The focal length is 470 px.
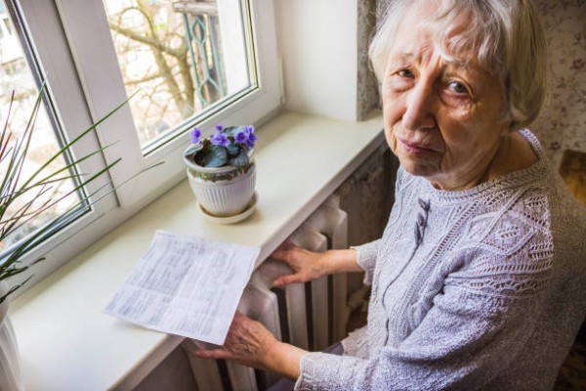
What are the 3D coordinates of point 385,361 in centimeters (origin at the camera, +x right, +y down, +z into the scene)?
(17, 30, 87)

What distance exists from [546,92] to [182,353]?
0.89m

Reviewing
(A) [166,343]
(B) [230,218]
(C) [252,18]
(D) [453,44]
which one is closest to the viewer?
(D) [453,44]

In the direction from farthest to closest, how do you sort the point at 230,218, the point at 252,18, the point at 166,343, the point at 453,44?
the point at 252,18, the point at 230,218, the point at 166,343, the point at 453,44

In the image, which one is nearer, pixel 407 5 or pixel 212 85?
pixel 407 5

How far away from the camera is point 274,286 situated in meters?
1.14

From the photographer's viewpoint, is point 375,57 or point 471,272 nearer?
point 471,272

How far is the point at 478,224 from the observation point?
0.80 m

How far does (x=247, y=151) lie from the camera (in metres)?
0.98

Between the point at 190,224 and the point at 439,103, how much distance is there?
1.95ft

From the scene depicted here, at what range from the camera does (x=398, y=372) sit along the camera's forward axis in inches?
33.2

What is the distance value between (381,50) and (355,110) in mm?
529

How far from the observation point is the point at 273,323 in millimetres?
1039

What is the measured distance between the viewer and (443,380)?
0.80 metres

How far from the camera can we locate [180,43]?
1.17 meters

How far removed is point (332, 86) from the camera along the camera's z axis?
1.41 meters

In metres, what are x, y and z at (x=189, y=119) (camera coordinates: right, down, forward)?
(-0.26, -0.19, 1.20)

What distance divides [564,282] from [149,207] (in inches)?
34.3

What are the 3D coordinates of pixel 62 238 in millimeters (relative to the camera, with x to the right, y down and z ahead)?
(-462, 85, 951)

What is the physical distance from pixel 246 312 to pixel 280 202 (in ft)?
0.86

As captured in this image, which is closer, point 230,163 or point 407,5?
point 407,5

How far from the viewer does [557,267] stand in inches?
30.0

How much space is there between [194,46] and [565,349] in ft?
3.59
